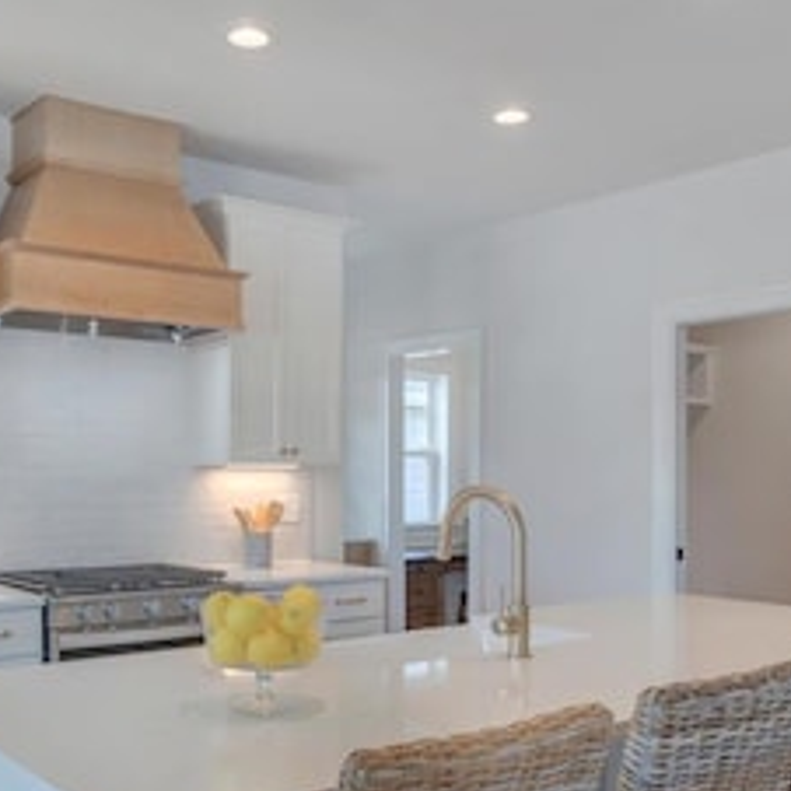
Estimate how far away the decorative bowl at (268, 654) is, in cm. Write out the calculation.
Endpoints: (260, 590), (260, 714)
Actual span ≈ 20.7 cm
Span in the image = 714 - 590 = 124 px
Focal length ≈ 1050 px
Depth = focal length · actual span / span in the image = 1050 · 20.7 / 124 = 175.3 cm
